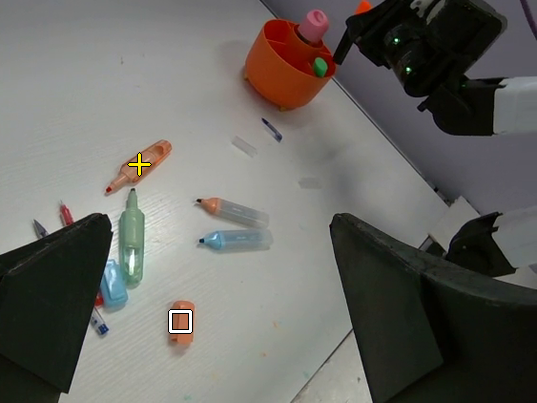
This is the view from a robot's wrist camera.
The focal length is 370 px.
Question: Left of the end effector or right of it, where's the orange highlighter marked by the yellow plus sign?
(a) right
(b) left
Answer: b

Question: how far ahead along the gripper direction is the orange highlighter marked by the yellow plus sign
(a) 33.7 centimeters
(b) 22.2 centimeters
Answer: b

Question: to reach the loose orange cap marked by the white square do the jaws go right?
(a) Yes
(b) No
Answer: b

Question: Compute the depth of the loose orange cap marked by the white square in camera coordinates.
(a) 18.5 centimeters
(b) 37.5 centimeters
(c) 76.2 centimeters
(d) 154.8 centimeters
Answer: b

